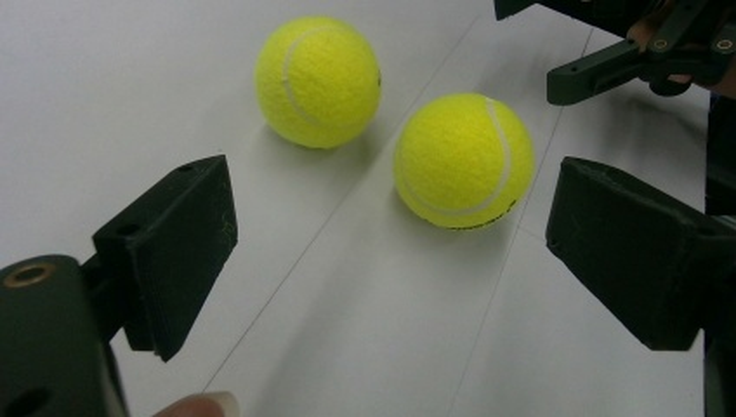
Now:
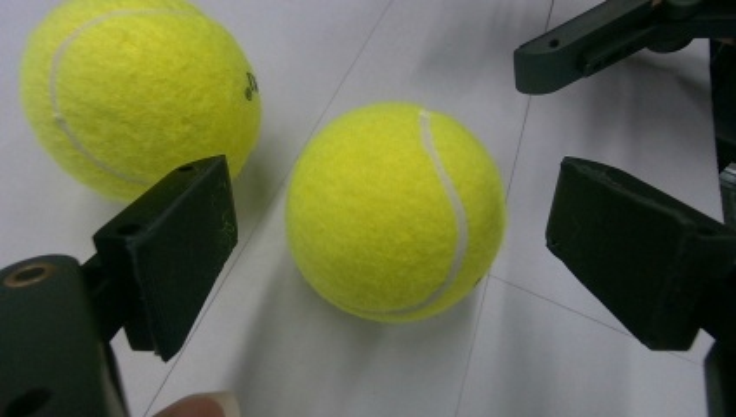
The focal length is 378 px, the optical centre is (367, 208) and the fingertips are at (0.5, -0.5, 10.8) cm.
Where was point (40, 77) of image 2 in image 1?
[280, 58]
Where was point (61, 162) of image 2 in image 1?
[272, 106]
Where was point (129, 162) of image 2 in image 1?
[316, 109]
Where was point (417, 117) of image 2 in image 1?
[484, 101]
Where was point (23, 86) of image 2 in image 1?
[265, 61]
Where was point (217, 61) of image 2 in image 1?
[369, 59]
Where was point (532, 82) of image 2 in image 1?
[558, 95]
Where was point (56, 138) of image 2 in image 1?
[278, 91]
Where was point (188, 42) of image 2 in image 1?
[356, 47]
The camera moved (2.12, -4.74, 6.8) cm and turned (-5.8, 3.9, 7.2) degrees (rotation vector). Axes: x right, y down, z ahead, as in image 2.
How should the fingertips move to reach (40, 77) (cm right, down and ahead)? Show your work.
In image 1: (280, 58)
Lens distortion: small
Corrected for the turn = (280, 58) rotated by (5.8, -3.9, -7.2) degrees = (226, 23)
Shift in x = 226 - 40 = 186 px
Pixels from centre = 226 - 367 = -141 px
Depth = (focal length * move right - pixels from centre * move ahead) / shift = (378 * 2.12 - (-141) * 6.8) / 186 = (801.36 - (-958.8)) / 186 = 1760.16 / 186 = 9.5 cm
Right of the camera = (x - centre x) * depth / focal length = (40 - 367) * 9.5 / 378 = -8.2 cm
Down from the camera = (y - centre y) * depth / focal length = (77 - 208) * 9.5 / 378 = -3.3 cm
From the fingertips = (right, down, depth) - fingertips = (-8.2, -3.3, 9.5) - (0.5, -0.5, 10.8) = (-8.7, -2.8, -1.3) cm
Between the fingers? no
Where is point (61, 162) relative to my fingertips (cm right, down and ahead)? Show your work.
In image 1: (272, 106)
Lens distortion: small
Corrected for the turn = (272, 106) rotated by (5.8, -3.9, -7.2) degrees = (225, 76)
Shift in x = 225 - 61 = 164 px
Pixels from centre = 225 - 367 = -142 px
Depth = (focal length * move right - pixels from centre * move ahead) / shift = (378 * 2.12 - (-142) * 6.8) / 164 = (801.36 - (-965.6)) / 164 = 1766.96 / 164 = 10.8 cm
Right of the camera: about -8.9 cm
Down from the camera: about -1.3 cm
From the fingertips = (right, down, depth) - fingertips = (-8.9, -1.3, 10.8) - (0.5, -0.5, 10.8) = (-9.4, -0.8, 0.0) cm
Between the fingers? no
